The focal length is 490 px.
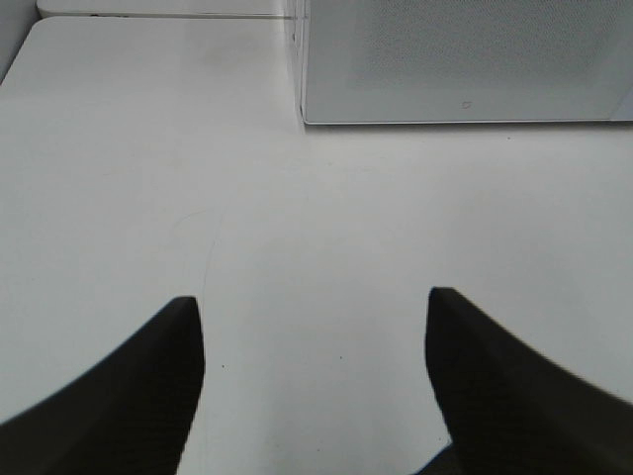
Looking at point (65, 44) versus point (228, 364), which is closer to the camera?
point (228, 364)

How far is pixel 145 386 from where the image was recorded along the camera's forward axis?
0.280ft

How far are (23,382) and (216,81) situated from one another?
0.367 m

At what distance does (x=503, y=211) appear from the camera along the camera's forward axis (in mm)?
443

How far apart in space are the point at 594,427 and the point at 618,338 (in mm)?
359

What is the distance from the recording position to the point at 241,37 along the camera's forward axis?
2.069ft

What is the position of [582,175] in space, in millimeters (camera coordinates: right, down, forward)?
(257, -39, 473)

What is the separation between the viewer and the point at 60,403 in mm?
75

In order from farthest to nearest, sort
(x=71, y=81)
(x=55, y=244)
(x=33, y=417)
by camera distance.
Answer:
1. (x=71, y=81)
2. (x=55, y=244)
3. (x=33, y=417)

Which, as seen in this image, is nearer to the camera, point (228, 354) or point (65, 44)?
point (228, 354)

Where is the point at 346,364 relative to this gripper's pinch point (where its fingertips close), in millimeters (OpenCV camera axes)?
(23, 73, 224)

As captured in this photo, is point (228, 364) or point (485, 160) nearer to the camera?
point (228, 364)

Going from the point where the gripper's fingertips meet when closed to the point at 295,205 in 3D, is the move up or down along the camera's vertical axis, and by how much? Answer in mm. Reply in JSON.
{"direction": "up", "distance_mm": 41}

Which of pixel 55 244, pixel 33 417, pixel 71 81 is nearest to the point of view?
pixel 33 417

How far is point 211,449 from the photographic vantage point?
12.04 inches

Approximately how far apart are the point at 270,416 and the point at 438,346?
238 millimetres

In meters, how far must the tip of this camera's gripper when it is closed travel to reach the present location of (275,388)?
0.230

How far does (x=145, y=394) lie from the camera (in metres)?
0.085

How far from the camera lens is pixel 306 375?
0.339 meters

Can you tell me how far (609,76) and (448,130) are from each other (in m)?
0.153

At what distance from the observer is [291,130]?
0.514m

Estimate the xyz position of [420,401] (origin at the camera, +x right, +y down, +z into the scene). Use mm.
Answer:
(71, 124, 329)

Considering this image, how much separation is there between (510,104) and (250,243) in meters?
0.295

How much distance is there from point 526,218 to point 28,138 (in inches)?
19.13

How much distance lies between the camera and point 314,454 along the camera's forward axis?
0.306 m

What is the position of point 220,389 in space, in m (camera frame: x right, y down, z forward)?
(-0.064, 0.117, 0.331)

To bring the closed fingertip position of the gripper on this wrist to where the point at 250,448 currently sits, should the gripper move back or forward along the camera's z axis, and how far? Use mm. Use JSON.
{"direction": "forward", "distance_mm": 186}
